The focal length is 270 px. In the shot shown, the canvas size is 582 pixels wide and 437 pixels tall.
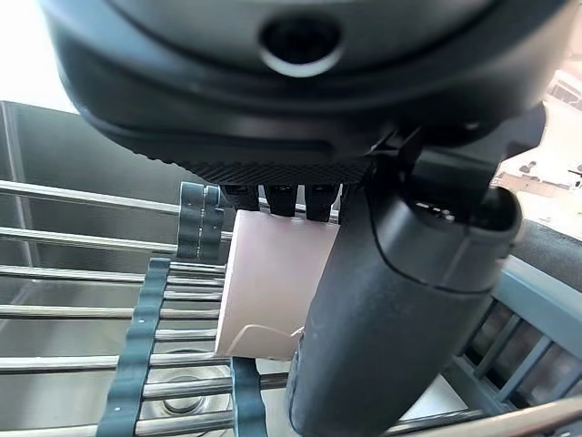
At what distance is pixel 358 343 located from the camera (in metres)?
0.081

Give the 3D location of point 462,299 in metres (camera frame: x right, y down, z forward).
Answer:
(0.040, 0.017, 0.069)

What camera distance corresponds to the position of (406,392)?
86mm

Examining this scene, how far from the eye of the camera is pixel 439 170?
2.49 inches

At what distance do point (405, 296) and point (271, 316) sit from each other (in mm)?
63

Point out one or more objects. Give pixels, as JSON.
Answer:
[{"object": "rack", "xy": [145, 337]}]

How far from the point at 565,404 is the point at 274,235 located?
5.87 inches

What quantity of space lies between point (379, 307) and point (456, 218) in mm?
30

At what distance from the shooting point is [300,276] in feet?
0.379

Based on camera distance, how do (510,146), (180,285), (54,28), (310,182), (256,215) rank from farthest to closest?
(180,285)
(256,215)
(310,182)
(510,146)
(54,28)

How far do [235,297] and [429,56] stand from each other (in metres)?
0.103

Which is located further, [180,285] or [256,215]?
[180,285]

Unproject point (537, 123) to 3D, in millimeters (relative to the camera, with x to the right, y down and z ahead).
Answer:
(51, -23, 60)

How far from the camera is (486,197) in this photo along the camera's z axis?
0.068m

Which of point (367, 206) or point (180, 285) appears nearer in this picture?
point (367, 206)

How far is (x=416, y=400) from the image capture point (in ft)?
0.290

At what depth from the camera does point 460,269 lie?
6.5 cm

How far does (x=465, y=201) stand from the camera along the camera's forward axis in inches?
2.62
